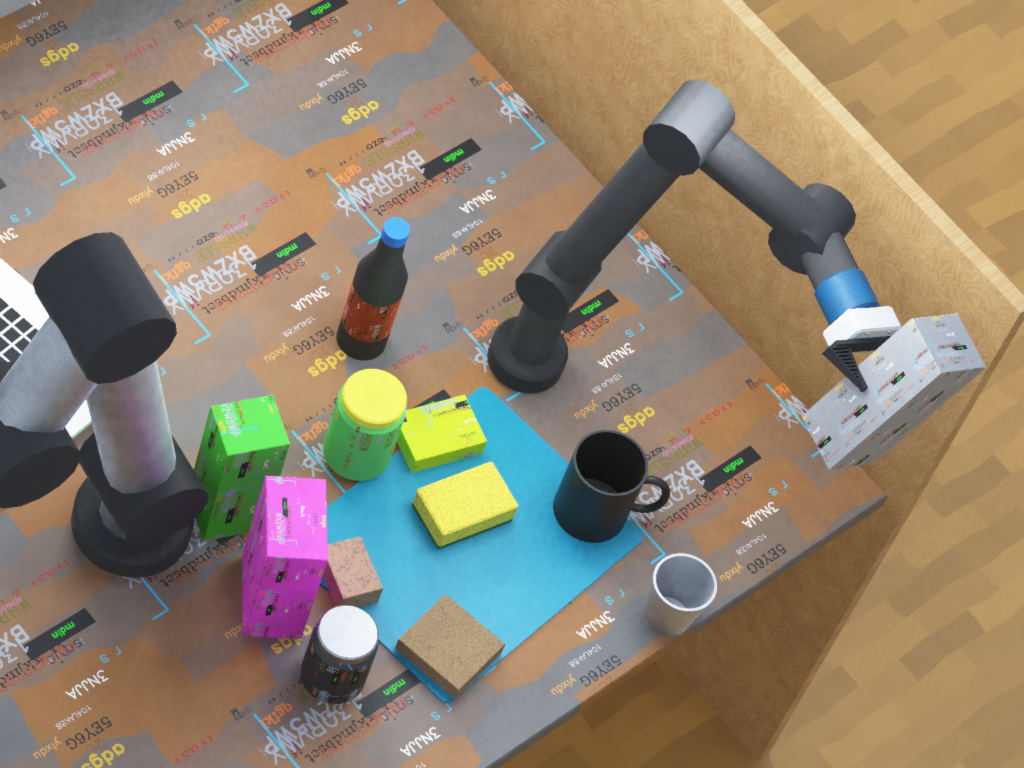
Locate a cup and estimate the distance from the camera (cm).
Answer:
(679, 593), 425.2 cm

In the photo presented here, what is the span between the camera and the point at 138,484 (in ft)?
13.12

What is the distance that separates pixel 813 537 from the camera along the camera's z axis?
14.274 ft

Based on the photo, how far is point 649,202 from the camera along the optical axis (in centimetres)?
403.7

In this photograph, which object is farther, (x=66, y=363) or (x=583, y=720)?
(x=583, y=720)

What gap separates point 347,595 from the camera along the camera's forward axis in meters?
4.14

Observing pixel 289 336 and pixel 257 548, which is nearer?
pixel 257 548

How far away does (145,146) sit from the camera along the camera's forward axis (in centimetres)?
445.1

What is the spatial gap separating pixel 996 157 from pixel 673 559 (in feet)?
5.50

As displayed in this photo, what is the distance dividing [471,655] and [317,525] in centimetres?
26.1

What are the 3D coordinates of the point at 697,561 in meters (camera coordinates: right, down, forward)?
(0.210, 0.201, 4.206)

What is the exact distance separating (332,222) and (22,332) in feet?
1.37

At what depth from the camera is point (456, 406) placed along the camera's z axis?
4308 millimetres

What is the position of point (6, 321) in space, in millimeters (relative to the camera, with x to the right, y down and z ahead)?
(-580, -72, 4264)

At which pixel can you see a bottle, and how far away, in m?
(375, 295), 4.239 m

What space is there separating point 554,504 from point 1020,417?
1.34m

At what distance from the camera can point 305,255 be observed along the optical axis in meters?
4.42

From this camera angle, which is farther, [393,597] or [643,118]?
[643,118]

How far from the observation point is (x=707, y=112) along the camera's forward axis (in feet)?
12.85
